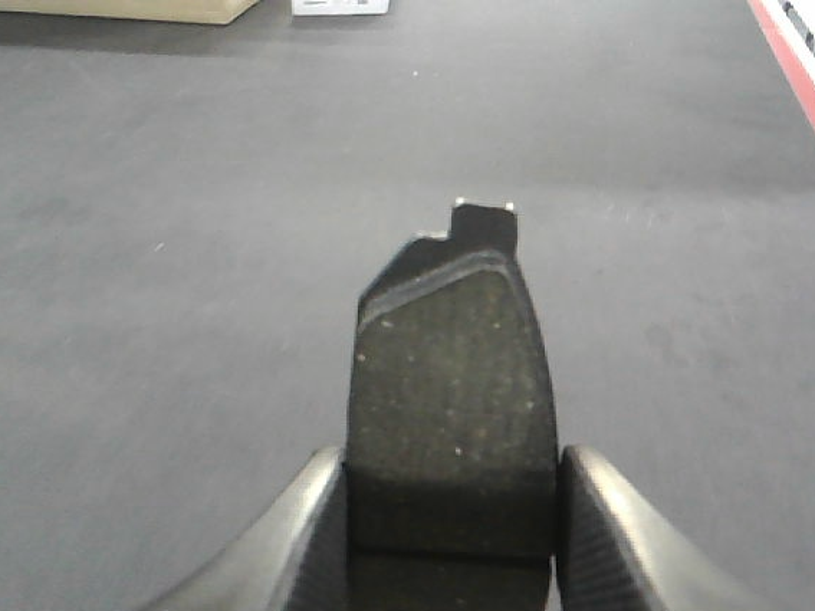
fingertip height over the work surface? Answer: Approx. 10.0 inches.
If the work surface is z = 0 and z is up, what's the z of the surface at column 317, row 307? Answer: Approx. 0.0 inches.
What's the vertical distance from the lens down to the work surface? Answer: Approx. 14.1 inches.
